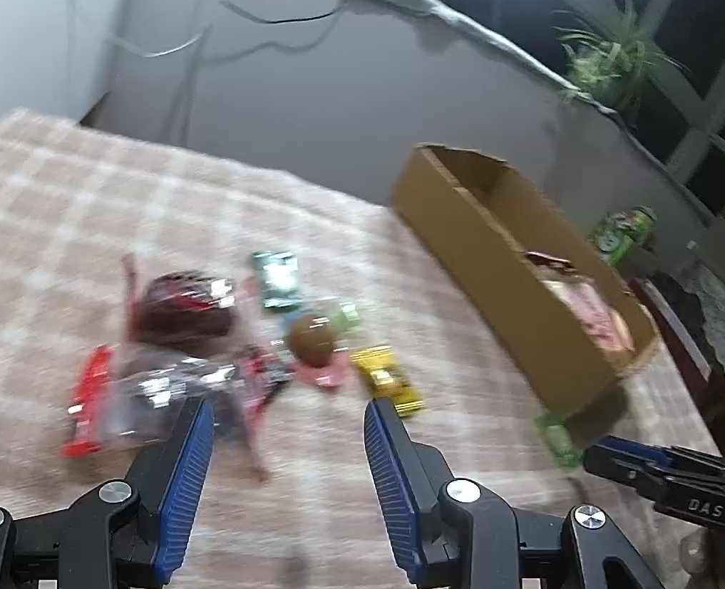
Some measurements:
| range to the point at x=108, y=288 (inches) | 7.8 |
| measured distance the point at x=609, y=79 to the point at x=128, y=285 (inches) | 33.7 |
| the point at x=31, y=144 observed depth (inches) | 9.3 |
